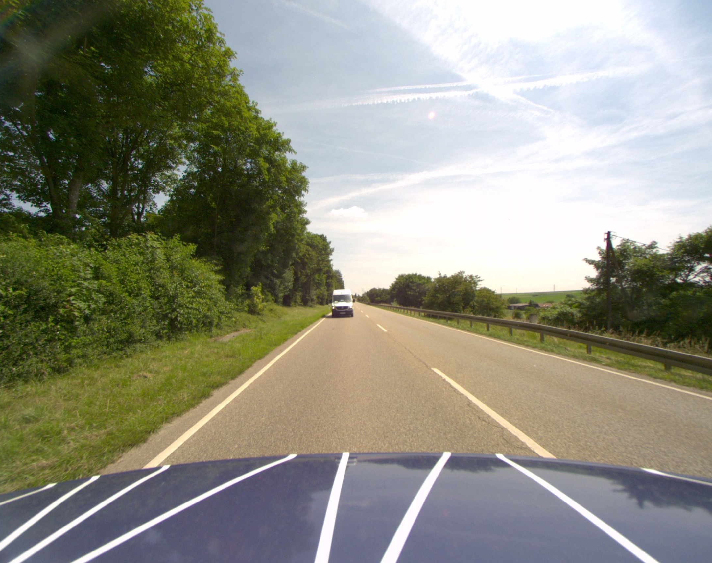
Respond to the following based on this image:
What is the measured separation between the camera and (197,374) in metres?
6.55

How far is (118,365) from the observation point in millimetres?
7088

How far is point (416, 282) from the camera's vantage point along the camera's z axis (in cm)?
7503

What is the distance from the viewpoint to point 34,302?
5372 mm

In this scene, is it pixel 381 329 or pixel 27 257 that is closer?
pixel 27 257

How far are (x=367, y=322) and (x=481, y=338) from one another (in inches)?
345

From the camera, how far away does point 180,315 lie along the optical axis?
32.2ft

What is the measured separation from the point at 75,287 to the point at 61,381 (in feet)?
6.52

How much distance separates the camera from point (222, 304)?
48.9 ft

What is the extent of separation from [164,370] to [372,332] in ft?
30.3

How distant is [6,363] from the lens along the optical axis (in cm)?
493

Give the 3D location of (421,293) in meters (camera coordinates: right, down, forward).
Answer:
(15.39, 3.10, 72.39)

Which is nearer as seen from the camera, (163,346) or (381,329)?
(163,346)

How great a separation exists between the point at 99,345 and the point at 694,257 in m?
35.2

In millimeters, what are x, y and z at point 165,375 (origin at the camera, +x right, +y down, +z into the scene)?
(-4313, 2126, 6461)

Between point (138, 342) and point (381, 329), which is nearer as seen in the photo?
point (138, 342)

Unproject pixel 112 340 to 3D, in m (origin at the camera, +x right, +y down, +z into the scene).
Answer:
(-6.16, 1.50, 7.25)

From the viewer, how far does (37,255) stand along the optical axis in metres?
5.98

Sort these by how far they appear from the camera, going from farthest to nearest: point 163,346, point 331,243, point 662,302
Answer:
point 331,243 → point 662,302 → point 163,346

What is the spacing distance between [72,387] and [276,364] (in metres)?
4.14

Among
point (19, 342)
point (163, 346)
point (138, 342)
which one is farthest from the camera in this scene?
point (163, 346)

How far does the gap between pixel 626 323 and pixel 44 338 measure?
33.6m

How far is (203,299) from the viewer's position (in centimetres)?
1134
